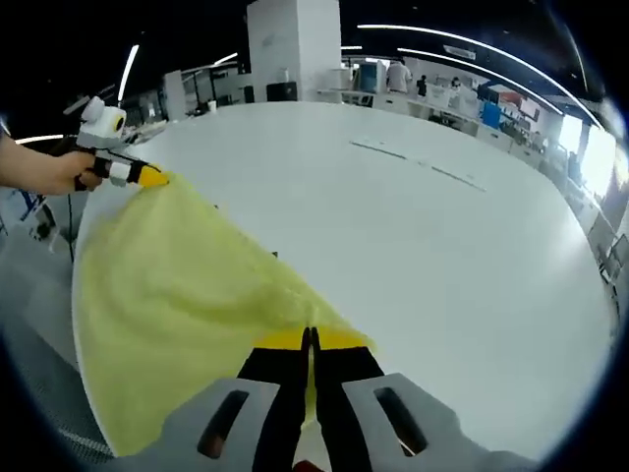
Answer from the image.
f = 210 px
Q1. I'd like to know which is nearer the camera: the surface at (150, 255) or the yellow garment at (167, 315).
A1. The yellow garment at (167, 315) is closest.

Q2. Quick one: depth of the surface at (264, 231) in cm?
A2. Its depth is about 21.0 cm.

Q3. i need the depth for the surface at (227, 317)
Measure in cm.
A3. Maybe 13.4 cm.

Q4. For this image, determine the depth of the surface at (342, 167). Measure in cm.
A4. Estimated at 31.2 cm.

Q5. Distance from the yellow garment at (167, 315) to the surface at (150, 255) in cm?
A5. Roughly 8.2 cm in a straight line.

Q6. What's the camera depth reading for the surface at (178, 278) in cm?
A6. It's 15.4 cm away.

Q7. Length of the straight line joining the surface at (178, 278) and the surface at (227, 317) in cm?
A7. Just about 6.3 cm.

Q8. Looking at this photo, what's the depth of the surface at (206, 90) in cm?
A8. Its depth is about 490.9 cm.

